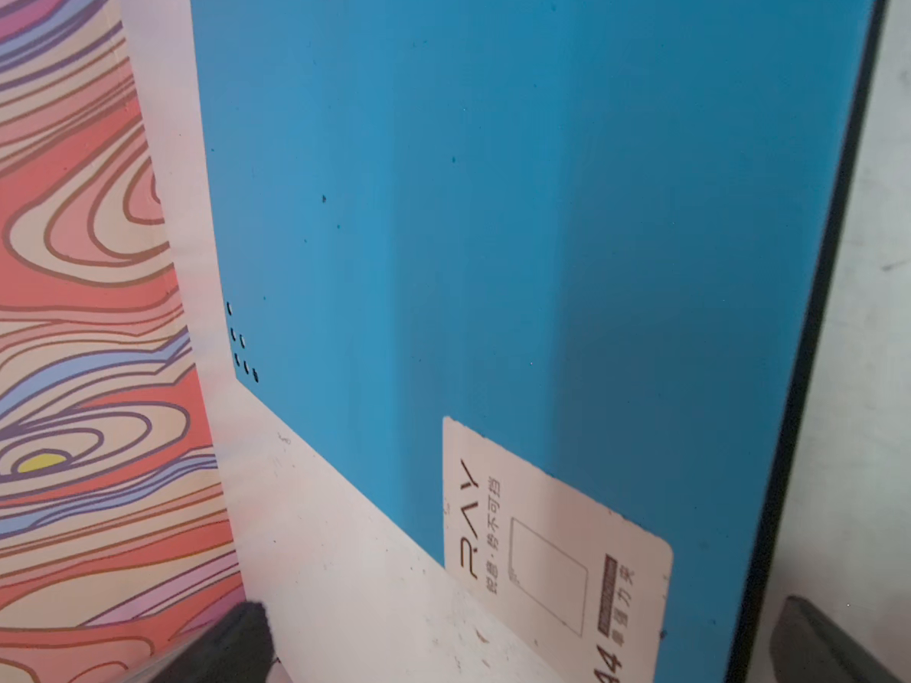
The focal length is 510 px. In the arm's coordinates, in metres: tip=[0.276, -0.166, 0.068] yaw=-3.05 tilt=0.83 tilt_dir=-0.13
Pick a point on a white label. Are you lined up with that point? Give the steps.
White label: pixel (556, 563)
Going straight down, the gripper lands at: (656, 518)
Gap right in the picture ≈ -0.032 m
Gap up in the picture ≈ -0.031 m
Picture right, in the arm's axes = (cos(yaw), sin(yaw)) = (cos(-3.05), sin(-3.05)) = (-0.996, -0.091)
Picture up, in the arm's axes = (-sin(yaw), cos(yaw)) = (0.091, -0.996)
Move = gap right × picture right + gap up × picture up = -0.032 × (-0.996, -0.091) + (-0.031) × (0.091, -0.996) = (0.029, 0.034) m
New position = tip + move = (0.276, -0.166) + (0.029, 0.034) = (0.305, -0.132) m
Distance to move = √(0.029² + 0.034²) = 0.045 m
Lined up (within 0.02 m)? 0.045 ≥ 0.02, so no
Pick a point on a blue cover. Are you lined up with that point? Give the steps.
Blue cover: pixel (531, 96)
Going straight down, the gripper lands at: (656, 518)
Gap right in the picture ≈ -0.037 m
Gap up in the picture ≈ 0.092 m
Picture right, in the arm's axes = (cos(yaw), sin(yaw)) = (cos(-3.05), sin(-3.05)) = (-0.996, -0.091)
Picture up, in the arm's axes = (-sin(yaw), cos(yaw)) = (0.091, -0.996)
Move = gap right × picture right + gap up × picture up = -0.037 × (-0.996, -0.091) + 0.092 × (0.091, -0.996) = (0.045, -0.088) m
New position = tip + move = (0.276, -0.166) + (0.045, -0.088) = (0.321, -0.254) m
Distance to move = √(0.045² + (-0.088)²) = 0.099 m
Lined up (within 0.02 m)? 0.099 ≥ 0.02, so no
